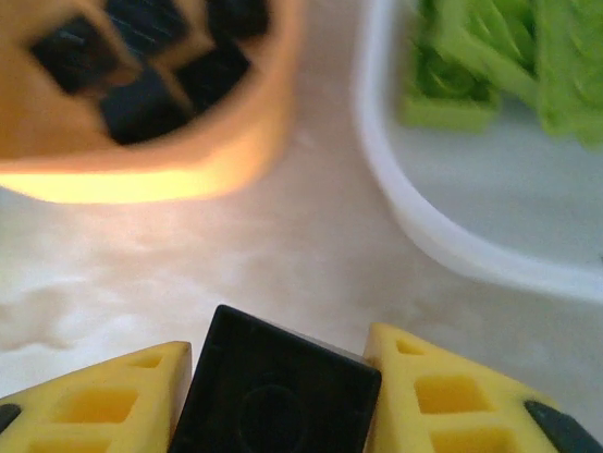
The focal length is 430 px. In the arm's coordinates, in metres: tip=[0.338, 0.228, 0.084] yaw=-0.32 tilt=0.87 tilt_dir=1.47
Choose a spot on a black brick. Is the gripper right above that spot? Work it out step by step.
Black brick: pixel (273, 389)
Spot straight below the gripper: (259, 358)
Error right in the image ≈ 0.008 m
Error up in the image ≈ -0.006 m
Image right, in the arm's axes = (cos(yaw), sin(yaw)) = (cos(-0.32), sin(-0.32)) = (0.949, -0.315)
Image up, in the arm's axes = (-sin(yaw), cos(yaw)) = (0.315, 0.949)
Move = error right · image right + error up · image up = 0.008 · (0.949, -0.315) + (-0.006) · (0.315, 0.949) = (0.006, -0.008) m
Target = tip + move = (0.338, 0.228) + (0.006, -0.008) = (0.344, 0.220) m
Length of the move = √(0.006² + (-0.008)²) = 0.010 m
Lined up (within 0.02 m)? 0.010 < 0.02, so yes
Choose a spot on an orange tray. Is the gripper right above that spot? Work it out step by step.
Orange tray: pixel (127, 186)
Spot straight below the gripper: (259, 358)
Error right in the image ≈ -0.050 m
Error up in the image ≈ 0.054 m
Image right, in the arm's axes = (cos(yaw), sin(yaw)) = (cos(-0.32), sin(-0.32)) = (0.949, -0.315)
Image up, in the arm's axes = (-sin(yaw), cos(yaw)) = (0.315, 0.949)
Move = error right · image right + error up · image up = -0.050 · (0.949, -0.315) + 0.054 · (0.315, 0.949) = (-0.030, 0.067) m
Target = tip + move = (0.338, 0.228) + (-0.030, 0.067) = (0.308, 0.295) m
Length of the move = √((-0.030)² + 0.067²) = 0.073 m
Lined up (within 0.02 m)? 0.073 ≥ 0.02, so no
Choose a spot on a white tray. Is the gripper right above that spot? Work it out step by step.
White tray: pixel (420, 225)
Spot straight below the gripper: (259, 358)
Error right in the image ≈ 0.038 m
Error up in the image ≈ 0.028 m
Image right, in the arm's axes = (cos(yaw), sin(yaw)) = (cos(-0.32), sin(-0.32)) = (0.949, -0.315)
Image up, in the arm's axes = (-sin(yaw), cos(yaw)) = (0.315, 0.949)
Move = error right · image right + error up · image up = 0.038 · (0.949, -0.315) + 0.028 · (0.315, 0.949) = (0.045, 0.015) m
Target = tip + move = (0.338, 0.228) + (0.045, 0.015) = (0.383, 0.243) m
Length of the move = √(0.045² + 0.015²) = 0.047 m
Lined up (within 0.02 m)? 0.047 ≥ 0.02, so no
